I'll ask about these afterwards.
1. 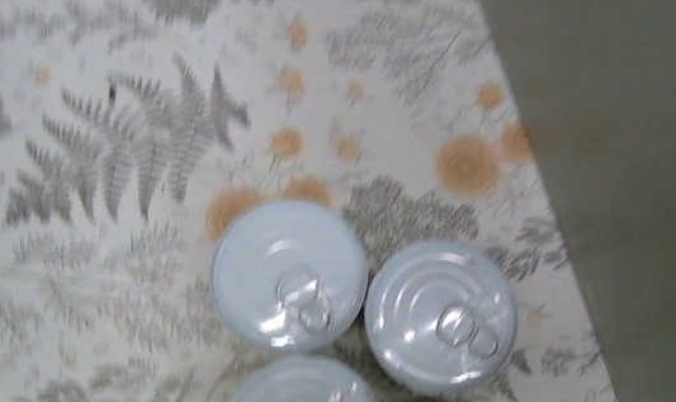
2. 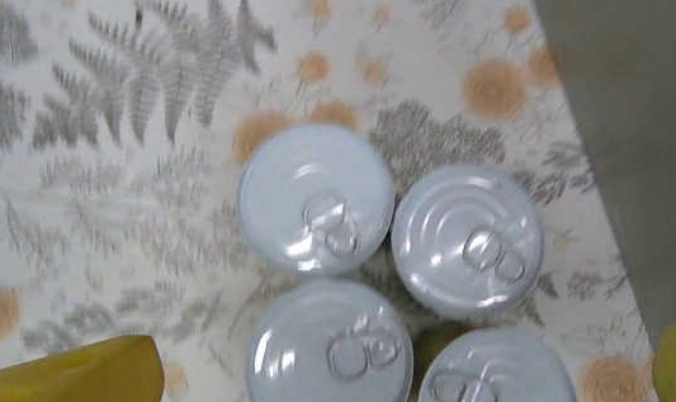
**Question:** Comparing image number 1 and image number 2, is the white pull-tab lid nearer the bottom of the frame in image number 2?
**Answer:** No

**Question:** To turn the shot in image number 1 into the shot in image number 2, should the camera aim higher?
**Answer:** No

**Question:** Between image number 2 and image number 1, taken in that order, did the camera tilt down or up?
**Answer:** Up

